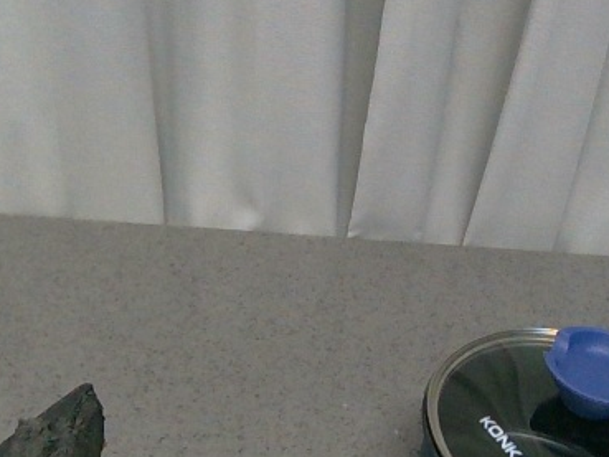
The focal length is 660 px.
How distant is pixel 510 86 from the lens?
0.613m

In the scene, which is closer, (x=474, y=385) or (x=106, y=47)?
(x=474, y=385)

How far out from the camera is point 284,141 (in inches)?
26.06

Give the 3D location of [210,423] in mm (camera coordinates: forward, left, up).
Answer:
(466, 68, -141)

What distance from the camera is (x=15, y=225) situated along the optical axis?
0.701 meters

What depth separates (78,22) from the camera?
24.43 inches

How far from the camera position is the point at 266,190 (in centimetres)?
69.3

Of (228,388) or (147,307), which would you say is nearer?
(228,388)

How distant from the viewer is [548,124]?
63.7cm

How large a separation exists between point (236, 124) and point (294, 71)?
0.082m

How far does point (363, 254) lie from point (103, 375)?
0.977ft

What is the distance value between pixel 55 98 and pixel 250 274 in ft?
0.843

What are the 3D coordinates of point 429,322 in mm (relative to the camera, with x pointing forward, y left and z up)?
(589, -113, -85)

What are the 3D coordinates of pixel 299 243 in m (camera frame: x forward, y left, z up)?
(0.700, 0.005, -0.017)

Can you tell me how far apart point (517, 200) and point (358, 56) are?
0.720ft

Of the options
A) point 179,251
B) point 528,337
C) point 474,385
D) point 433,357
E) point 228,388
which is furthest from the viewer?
point 179,251

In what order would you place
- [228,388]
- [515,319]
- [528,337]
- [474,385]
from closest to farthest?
[474,385] → [528,337] → [228,388] → [515,319]

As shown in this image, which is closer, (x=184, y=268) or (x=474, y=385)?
(x=474, y=385)

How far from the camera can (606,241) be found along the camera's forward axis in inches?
27.88

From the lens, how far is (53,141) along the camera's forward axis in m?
0.680

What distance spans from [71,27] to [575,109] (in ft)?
1.556

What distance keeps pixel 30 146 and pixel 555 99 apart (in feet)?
1.703

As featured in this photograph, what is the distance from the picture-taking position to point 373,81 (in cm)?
61.3
